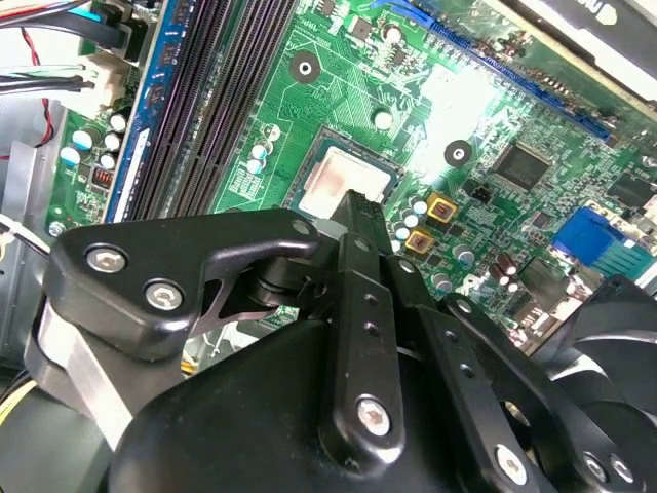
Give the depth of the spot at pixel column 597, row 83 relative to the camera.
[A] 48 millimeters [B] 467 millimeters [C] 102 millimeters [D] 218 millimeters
C
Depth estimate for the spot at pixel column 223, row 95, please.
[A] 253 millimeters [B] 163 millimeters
B
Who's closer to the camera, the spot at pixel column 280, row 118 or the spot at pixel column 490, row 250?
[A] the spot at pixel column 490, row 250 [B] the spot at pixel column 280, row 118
B
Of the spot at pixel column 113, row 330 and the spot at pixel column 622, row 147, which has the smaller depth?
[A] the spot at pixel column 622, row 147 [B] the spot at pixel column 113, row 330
B
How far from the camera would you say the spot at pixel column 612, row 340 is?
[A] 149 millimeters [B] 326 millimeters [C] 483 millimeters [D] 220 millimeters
A
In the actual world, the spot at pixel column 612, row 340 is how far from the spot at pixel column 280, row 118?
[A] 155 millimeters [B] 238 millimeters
A
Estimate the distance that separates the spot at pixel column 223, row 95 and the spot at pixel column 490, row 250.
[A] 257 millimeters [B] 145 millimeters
B
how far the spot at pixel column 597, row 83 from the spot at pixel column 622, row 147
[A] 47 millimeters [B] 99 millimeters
B
